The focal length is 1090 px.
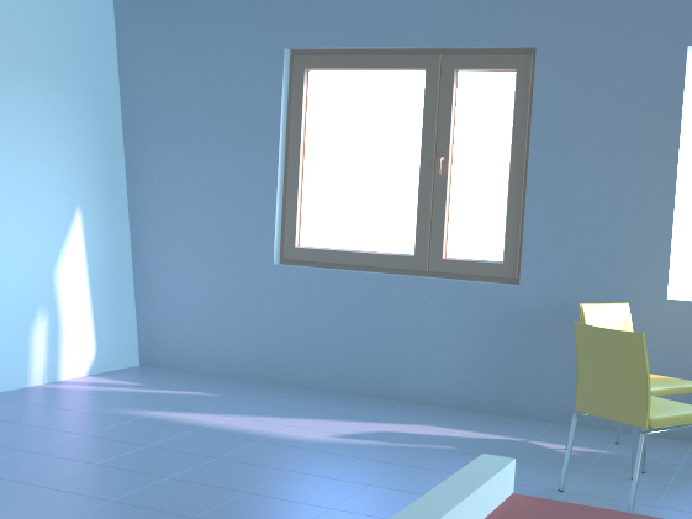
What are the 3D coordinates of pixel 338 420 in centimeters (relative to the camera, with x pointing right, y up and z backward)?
(-4, -82, -556)

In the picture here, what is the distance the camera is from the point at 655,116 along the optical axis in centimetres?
559

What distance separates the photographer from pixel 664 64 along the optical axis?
5559mm

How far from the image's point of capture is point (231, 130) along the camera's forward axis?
6.54 m

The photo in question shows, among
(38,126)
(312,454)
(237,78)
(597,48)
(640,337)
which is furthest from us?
(237,78)

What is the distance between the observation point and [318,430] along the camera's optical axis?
5308mm

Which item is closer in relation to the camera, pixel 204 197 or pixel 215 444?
pixel 215 444

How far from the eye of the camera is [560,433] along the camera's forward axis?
5596 millimetres

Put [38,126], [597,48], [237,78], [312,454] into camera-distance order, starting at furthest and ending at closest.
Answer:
[237,78] → [38,126] → [597,48] → [312,454]

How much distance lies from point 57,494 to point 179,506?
18.1 inches

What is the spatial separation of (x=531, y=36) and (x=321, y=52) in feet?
4.09

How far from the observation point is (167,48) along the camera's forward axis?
22.0 ft

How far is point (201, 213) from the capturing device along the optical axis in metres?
6.64

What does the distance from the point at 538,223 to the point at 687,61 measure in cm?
109

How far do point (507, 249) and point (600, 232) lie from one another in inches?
20.1

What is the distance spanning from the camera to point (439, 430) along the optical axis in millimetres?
5475

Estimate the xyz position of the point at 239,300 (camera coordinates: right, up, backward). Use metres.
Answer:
(-0.64, -0.25, -6.56)

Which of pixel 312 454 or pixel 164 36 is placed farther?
pixel 164 36

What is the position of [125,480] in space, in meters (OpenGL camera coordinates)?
(-0.86, -0.86, -4.22)

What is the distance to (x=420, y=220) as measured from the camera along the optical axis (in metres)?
6.15

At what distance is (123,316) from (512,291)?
2.43 meters

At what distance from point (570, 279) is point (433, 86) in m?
1.30
